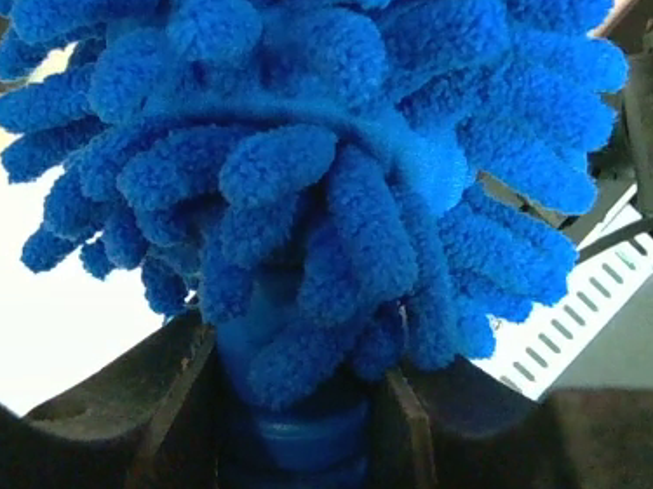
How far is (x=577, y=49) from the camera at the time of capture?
9.6 cm

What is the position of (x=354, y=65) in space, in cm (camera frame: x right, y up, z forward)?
(0.3, 2.2, 8.4)

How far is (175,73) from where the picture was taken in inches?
3.65

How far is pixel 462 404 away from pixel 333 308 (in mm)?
20

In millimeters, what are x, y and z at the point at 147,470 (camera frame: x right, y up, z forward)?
(-15, -19, 59)

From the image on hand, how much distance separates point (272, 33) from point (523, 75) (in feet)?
0.115

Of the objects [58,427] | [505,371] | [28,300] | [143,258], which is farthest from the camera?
[505,371]

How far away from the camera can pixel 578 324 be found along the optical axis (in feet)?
1.339

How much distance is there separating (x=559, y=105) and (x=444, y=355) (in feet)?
0.125

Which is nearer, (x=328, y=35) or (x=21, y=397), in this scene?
(x=328, y=35)

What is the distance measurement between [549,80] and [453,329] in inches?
1.46

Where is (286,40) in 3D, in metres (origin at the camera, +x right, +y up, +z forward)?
(-0.005, 0.027, 0.088)

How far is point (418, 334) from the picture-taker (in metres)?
0.094

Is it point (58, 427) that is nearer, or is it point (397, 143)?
point (58, 427)

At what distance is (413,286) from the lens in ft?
0.305

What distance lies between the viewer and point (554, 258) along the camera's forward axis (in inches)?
4.05

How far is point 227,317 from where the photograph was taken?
0.097 meters

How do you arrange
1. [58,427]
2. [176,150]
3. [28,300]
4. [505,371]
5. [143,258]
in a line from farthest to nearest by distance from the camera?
[505,371]
[28,300]
[143,258]
[176,150]
[58,427]

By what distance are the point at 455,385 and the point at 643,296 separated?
0.368 meters

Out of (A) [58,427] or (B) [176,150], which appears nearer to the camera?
(A) [58,427]

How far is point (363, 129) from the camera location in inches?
3.61

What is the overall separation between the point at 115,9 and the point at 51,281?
0.297 m

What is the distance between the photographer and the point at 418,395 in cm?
8.4
